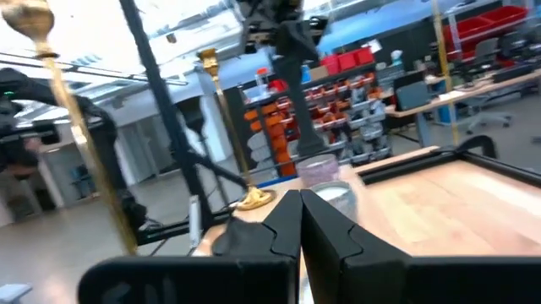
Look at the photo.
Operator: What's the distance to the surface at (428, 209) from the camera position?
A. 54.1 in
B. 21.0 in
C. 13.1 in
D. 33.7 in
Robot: B.
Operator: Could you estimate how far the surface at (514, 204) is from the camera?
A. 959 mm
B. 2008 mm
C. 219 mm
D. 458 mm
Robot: D.
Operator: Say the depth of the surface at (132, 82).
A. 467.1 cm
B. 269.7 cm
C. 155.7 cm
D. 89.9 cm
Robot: A.
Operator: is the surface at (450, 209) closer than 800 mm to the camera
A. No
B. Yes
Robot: B.
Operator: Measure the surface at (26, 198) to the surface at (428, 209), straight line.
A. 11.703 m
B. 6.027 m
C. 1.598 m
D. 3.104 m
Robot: B.
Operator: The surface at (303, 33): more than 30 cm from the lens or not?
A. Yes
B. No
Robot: A.
